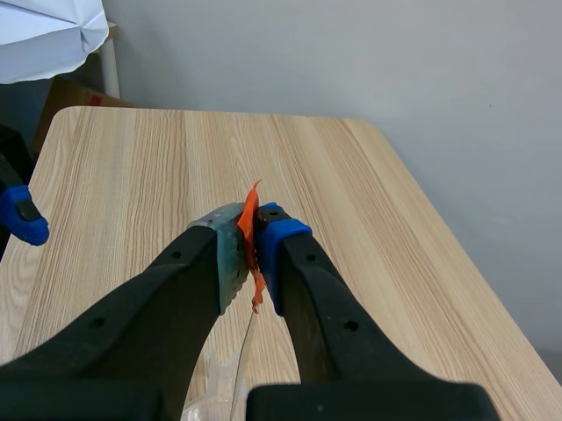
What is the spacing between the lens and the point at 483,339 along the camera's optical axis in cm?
41.0

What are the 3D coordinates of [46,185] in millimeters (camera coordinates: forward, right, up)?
(442, -312, 30)

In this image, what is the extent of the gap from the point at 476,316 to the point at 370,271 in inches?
5.67

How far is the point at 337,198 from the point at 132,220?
0.296 m

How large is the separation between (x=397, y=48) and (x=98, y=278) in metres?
0.603

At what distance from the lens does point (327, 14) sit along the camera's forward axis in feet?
2.046

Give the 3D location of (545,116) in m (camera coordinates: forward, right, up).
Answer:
(0.605, 0.462, 0.165)

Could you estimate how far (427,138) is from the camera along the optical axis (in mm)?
705

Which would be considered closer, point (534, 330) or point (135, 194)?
point (135, 194)

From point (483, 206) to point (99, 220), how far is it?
29.36 inches

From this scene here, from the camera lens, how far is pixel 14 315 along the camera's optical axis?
327 mm

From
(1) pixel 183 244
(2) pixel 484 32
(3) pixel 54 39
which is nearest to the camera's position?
(1) pixel 183 244

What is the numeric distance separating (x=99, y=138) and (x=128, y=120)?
0.063 meters

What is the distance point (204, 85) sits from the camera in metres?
0.803

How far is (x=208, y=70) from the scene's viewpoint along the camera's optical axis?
2.542 feet

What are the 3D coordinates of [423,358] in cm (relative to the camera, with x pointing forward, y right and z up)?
(38.0, 15.3, -16.7)

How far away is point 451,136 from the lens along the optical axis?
26.94 inches

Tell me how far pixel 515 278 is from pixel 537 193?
26.4cm

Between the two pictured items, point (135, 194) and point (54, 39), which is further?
point (54, 39)

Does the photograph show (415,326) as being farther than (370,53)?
No

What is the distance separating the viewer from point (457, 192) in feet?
2.477

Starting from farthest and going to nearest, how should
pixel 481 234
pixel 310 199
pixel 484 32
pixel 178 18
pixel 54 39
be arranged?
pixel 481 234, pixel 178 18, pixel 54 39, pixel 484 32, pixel 310 199

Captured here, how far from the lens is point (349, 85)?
0.693 m
